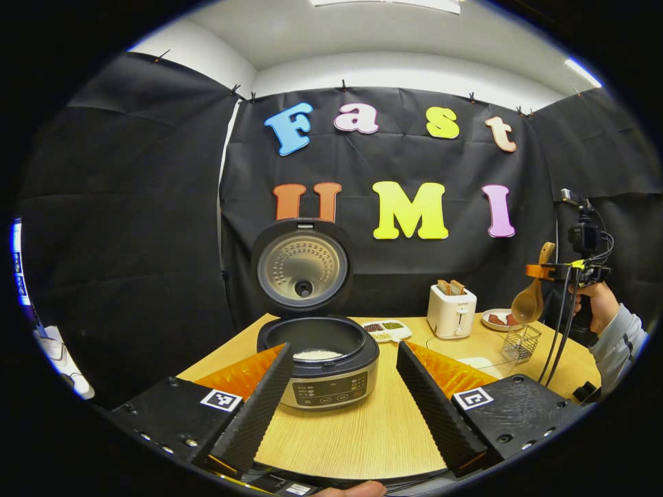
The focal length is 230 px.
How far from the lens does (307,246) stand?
0.451 meters

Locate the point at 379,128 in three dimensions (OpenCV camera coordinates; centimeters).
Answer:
(21.8, -66.5, 90.4)

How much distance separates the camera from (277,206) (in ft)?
3.098

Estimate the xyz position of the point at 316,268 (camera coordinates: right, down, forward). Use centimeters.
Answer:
(-3.3, 5.1, 48.0)

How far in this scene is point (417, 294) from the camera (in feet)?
2.845

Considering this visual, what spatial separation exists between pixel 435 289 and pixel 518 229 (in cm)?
57.4

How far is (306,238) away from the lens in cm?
43.7

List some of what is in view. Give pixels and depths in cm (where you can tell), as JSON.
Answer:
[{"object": "wire chopstick holder", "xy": [523, 342]}, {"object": "white toaster", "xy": [451, 310], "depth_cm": 54.0}, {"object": "divided dish", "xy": [386, 328], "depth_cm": 66.7}, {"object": "rice cooker", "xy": [318, 363], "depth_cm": 29.7}, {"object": "wooden spoon", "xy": [526, 304]}]

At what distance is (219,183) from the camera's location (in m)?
0.945

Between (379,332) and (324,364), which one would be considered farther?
(379,332)

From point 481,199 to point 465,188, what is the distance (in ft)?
0.312

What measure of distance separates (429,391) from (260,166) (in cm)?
109.4

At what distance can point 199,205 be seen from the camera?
0.839m

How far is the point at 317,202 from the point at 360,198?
0.186m

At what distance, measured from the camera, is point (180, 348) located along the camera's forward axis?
2.264 ft

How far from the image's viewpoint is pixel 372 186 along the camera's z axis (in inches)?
36.14

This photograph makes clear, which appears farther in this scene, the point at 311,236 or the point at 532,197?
the point at 532,197

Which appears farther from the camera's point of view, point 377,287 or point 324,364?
point 377,287
